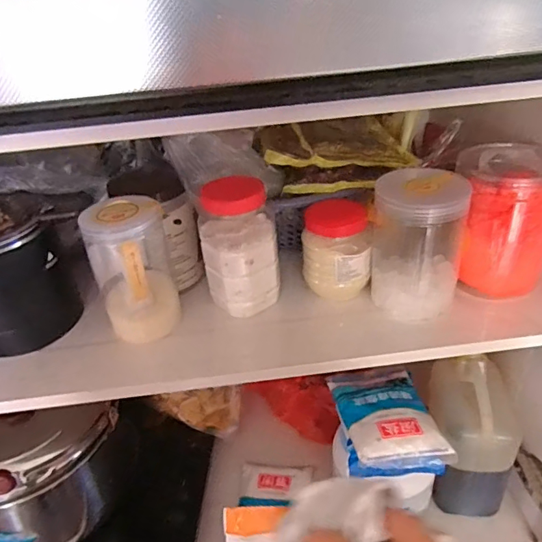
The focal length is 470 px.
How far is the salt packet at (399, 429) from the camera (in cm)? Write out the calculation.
Endpoints: (327, 381), (455, 462)
True size: about 20.0 cm
Size in the image = sqrt((455 - 327)^2 + (462 - 381)^2) = 151 px
Distance = focal length * true size / size in the image = 470 * 20.0 / 151 = 62.3 cm
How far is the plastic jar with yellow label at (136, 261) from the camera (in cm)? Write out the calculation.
Endpoints: (114, 197), (156, 340)
True size: about 17.0 cm
Size in the image = sqrt((156 - 114)^2 + (340 - 197)^2) = 149 px
Distance = focal length * true size / size in the image = 470 * 17.0 / 149 = 53.6 cm
